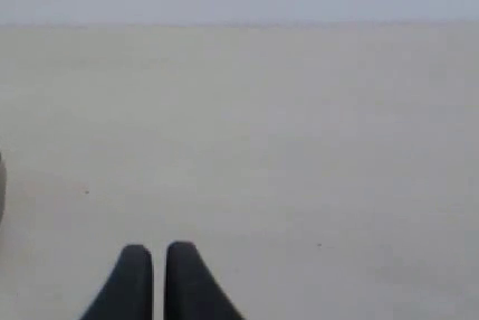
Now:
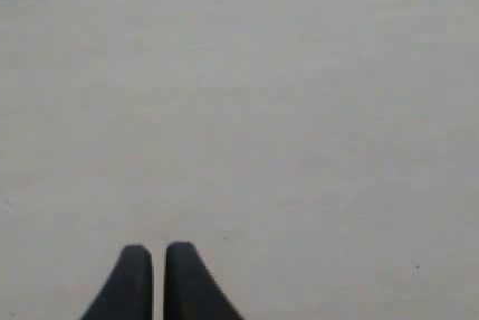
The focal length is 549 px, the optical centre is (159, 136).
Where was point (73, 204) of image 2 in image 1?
[313, 290]
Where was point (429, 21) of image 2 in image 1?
out of view
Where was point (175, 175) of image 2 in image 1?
[442, 280]
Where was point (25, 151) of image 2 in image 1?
[257, 212]
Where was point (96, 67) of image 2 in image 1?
[337, 123]
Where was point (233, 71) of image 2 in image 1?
out of view
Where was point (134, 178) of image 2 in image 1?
[388, 273]
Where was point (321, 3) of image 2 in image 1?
out of view
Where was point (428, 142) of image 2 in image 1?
out of view
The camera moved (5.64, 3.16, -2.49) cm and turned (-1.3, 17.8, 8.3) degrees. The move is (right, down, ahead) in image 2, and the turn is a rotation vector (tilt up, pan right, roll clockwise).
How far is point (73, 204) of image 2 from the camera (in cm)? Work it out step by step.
In image 1: (313, 290)
Lens distortion: small
Without the rotation = (313, 290) rotated by (1.3, -17.8, -8.3) degrees = (157, 260)
Shift in x = 157 - 73 = 84 px
Pixels from centre = 157 - 159 = -2 px
Depth = (focal length * move right - pixels from centre * move ahead) / shift = (549 * 5.64 - (-2) * (-2.49)) / 84 = (3096.36 - 4.98) / 84 = 3091.38 / 84 = 36.8 cm
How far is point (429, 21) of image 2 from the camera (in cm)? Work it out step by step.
In image 1: out of view, so can't triangulate
Depth by eye: about 54.1 cm
